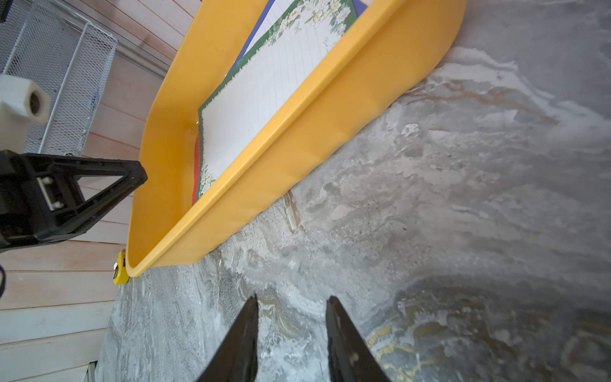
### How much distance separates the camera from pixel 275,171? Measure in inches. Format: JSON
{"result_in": 5.5}

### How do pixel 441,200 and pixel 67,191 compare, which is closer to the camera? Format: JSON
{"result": "pixel 441,200"}

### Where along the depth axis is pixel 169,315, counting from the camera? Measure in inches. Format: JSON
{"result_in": 11.3}

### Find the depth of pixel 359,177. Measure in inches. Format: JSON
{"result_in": 5.6}

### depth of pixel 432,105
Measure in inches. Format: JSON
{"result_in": 4.8}

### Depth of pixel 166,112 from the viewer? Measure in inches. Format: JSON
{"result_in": 12.2}

